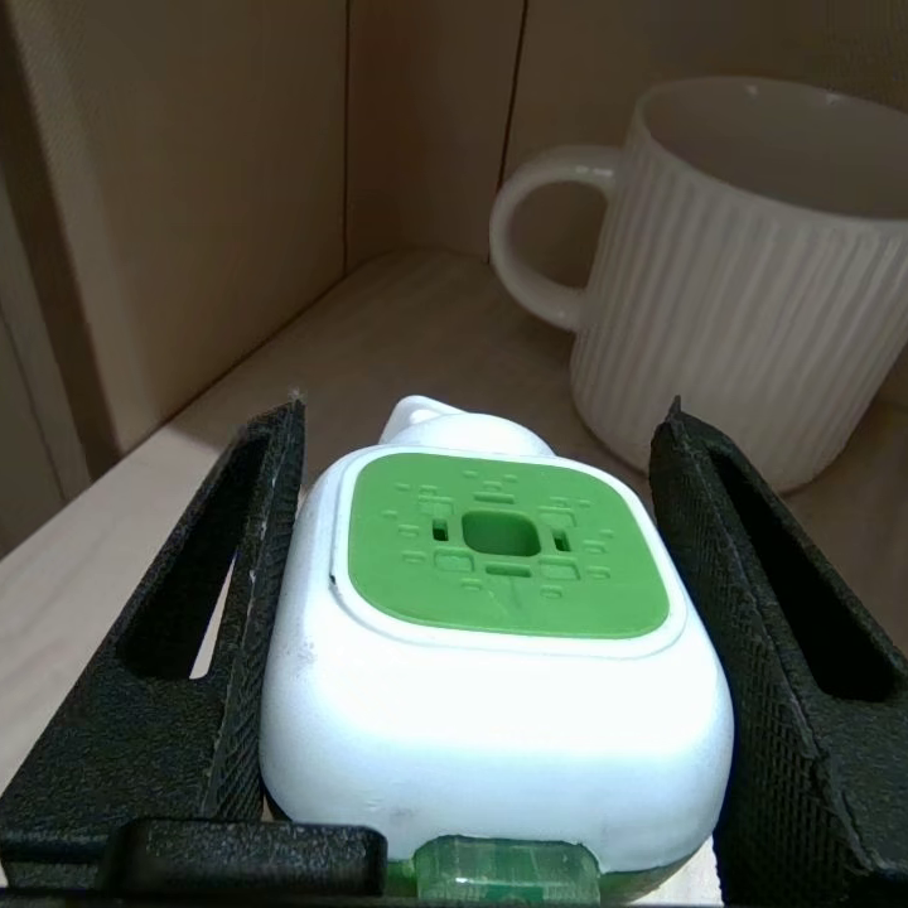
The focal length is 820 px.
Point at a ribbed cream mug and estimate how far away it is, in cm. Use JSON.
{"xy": [792, 212], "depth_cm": 19.4}
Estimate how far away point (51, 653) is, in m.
0.195
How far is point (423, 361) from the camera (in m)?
0.287
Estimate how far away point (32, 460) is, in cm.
79.1
